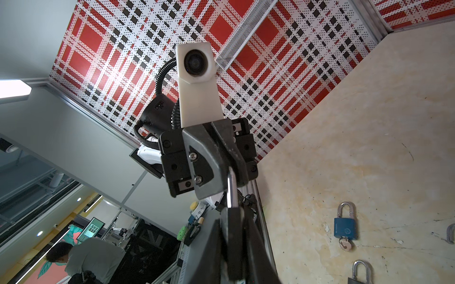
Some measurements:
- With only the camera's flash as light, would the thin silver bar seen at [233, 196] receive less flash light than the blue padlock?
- No
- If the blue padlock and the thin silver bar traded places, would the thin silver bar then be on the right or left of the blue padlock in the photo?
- Right
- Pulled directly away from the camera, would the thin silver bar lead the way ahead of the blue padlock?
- No
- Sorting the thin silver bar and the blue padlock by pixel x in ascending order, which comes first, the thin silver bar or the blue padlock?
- The thin silver bar
